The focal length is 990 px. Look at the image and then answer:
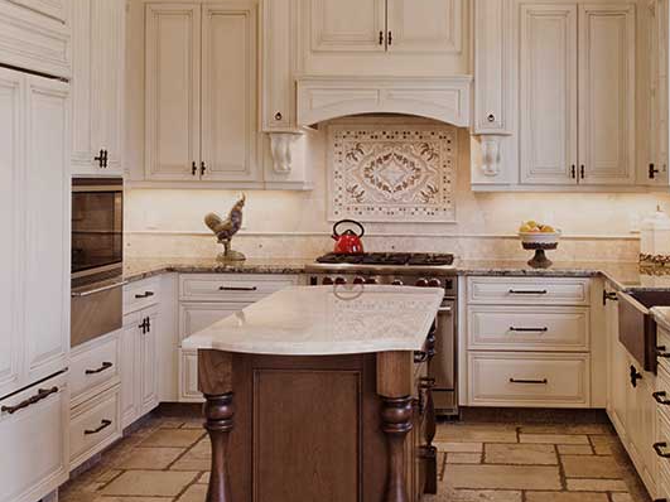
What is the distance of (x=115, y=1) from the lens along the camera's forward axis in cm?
488

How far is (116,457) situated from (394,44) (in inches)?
111

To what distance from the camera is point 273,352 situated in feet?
9.42

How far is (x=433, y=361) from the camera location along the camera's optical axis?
5.67m

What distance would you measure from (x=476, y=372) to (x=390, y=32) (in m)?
2.06

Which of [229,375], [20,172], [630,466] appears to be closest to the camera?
[229,375]

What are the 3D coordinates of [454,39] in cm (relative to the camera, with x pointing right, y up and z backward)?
(71, 125, -586)

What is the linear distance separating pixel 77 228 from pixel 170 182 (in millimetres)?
1751

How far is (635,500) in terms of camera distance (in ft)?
14.5

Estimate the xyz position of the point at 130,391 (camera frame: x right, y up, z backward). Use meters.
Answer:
(-1.08, -0.74, -5.20)

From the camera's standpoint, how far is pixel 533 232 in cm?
596

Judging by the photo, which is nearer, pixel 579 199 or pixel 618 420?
pixel 618 420

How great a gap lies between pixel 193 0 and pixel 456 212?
2115mm

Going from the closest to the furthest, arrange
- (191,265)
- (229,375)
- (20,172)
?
(229,375) → (20,172) → (191,265)

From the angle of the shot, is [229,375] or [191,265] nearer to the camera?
[229,375]

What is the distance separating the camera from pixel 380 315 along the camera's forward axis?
11.4 feet

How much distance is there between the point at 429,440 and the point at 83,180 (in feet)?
6.43

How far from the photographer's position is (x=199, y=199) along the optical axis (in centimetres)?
638

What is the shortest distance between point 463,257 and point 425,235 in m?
0.28

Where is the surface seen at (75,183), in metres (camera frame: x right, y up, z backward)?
(-1.16, 0.30, -4.37)

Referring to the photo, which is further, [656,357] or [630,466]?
[630,466]

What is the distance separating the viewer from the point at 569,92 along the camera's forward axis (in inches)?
235

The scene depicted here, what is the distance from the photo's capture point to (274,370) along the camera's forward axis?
318 cm
